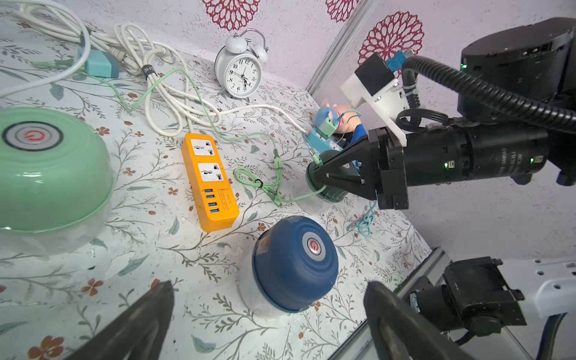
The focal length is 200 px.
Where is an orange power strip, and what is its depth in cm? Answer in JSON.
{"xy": [217, 206], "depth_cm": 27.4}
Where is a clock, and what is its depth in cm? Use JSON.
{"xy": [241, 58], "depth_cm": 44.9}
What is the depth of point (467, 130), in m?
0.193
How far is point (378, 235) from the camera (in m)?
0.471
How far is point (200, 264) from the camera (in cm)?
25.0
